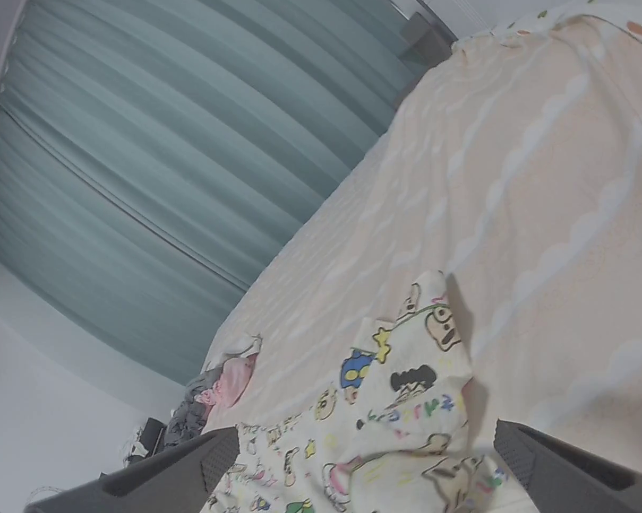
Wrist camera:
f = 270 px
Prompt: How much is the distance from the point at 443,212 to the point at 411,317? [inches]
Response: About 4.9 in

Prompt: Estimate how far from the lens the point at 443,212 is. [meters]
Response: About 0.272 m

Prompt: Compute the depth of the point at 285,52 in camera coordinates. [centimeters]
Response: About 117.5 cm

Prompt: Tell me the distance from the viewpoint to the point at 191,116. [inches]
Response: About 51.2 in

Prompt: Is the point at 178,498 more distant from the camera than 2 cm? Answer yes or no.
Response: Yes

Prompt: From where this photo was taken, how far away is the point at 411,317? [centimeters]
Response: About 22.0 cm

